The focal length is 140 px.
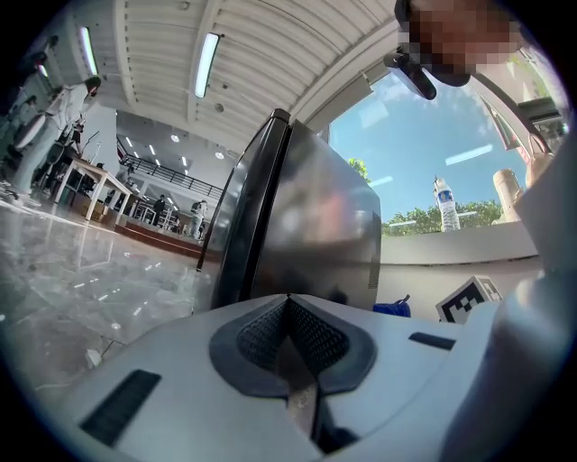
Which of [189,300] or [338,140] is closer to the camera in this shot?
[189,300]

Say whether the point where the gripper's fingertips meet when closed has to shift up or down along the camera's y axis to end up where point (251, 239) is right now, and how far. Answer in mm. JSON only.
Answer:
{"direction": "up", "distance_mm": 41}

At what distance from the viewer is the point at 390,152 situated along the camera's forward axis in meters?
0.97

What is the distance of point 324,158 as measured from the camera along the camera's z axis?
0.24 m

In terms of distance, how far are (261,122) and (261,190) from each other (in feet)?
11.10

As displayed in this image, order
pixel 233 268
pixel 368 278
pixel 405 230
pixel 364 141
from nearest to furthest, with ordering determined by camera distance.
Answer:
1. pixel 233 268
2. pixel 368 278
3. pixel 405 230
4. pixel 364 141

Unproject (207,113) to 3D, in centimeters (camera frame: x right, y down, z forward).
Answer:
(-184.5, -269.5, 232.9)

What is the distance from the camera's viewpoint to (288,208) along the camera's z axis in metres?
0.18

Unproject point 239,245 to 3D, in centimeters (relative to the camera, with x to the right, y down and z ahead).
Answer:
(-5.3, 1.9, 14.5)

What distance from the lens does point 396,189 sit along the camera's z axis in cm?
90.2

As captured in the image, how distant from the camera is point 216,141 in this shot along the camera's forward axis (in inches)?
113.76

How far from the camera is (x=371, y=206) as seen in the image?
0.33 meters

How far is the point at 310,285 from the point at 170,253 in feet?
7.23

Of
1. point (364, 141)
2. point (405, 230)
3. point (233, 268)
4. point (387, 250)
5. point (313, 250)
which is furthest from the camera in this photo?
point (364, 141)

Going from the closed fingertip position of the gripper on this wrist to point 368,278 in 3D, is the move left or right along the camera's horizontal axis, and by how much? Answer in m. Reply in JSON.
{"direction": "right", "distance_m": 0.184}

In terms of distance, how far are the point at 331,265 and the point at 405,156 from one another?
132.2 centimetres

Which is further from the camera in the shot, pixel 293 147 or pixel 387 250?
pixel 387 250

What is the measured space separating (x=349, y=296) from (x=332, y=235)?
0.13 meters

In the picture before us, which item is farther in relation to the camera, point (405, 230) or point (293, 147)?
point (405, 230)

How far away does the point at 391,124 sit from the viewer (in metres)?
0.98

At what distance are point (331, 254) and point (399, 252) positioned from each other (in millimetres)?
350

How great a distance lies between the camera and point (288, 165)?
192mm

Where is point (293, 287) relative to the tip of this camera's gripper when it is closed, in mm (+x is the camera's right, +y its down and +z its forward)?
(0, 25, 65)

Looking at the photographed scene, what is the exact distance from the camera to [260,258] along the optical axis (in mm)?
154

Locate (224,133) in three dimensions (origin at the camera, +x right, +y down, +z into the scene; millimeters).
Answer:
(-1616, -2434, 2895)

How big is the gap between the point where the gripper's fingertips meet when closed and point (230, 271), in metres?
0.07

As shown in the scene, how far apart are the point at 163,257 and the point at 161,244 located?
0.84 m
